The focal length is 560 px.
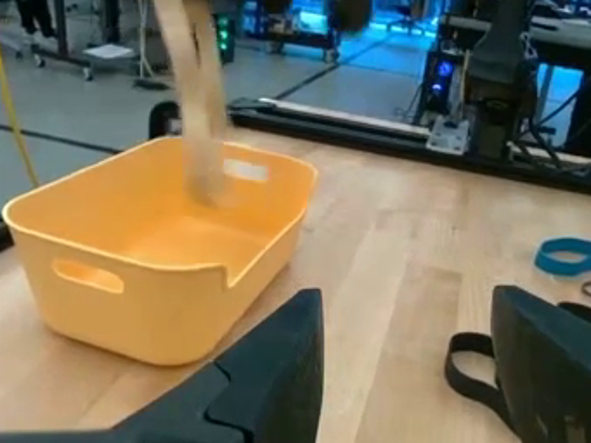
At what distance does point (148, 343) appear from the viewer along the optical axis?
1.076 ft

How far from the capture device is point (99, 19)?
4427mm

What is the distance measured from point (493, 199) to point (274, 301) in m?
0.337

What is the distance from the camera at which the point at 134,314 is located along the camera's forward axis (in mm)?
317

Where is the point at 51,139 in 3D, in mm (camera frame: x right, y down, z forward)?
(-1270, -435, 3068)

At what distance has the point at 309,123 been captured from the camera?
31.10 inches

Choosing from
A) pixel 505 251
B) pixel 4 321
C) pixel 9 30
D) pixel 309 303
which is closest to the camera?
pixel 309 303

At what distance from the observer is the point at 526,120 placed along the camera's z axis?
2.349 ft

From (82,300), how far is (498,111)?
0.567m

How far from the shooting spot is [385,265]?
18.66 inches

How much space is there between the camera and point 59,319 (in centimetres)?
34.4

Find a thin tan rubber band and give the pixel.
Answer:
[193,87]

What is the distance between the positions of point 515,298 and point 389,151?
0.660 m

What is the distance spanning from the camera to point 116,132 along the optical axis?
10.749 ft

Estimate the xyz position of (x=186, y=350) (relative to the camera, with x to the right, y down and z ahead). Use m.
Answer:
(-0.062, 0.074, 0.335)

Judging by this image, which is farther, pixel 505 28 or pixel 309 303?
pixel 505 28

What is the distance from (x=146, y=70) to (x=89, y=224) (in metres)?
4.209

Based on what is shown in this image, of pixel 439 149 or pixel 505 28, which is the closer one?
pixel 505 28
